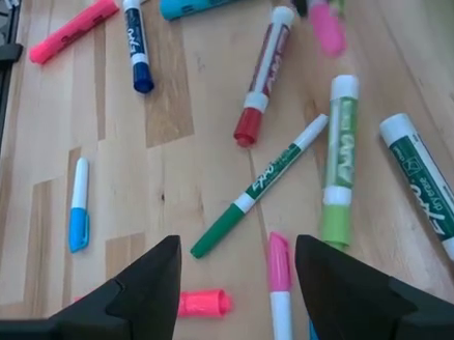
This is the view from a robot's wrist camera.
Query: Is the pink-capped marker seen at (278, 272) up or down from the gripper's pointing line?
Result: down
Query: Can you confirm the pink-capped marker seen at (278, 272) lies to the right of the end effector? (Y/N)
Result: Y
